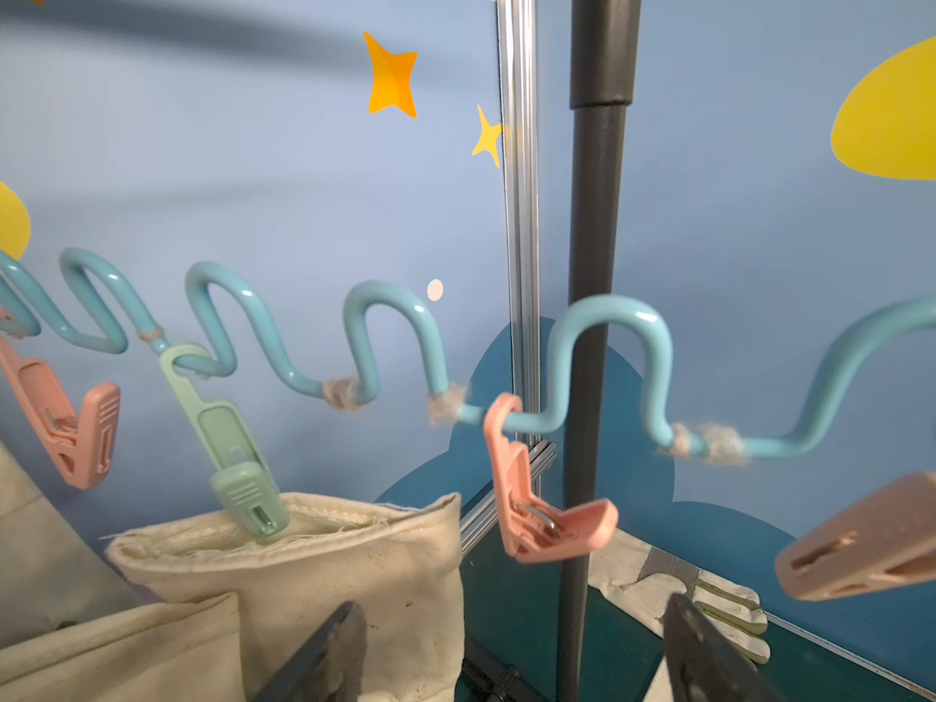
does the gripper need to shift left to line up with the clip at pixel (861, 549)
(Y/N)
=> N
